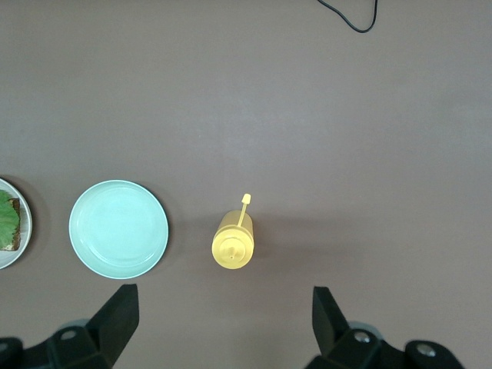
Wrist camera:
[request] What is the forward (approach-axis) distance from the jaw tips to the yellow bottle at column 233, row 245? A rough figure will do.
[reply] 26 cm
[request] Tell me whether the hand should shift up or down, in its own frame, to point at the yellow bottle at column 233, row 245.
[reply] down
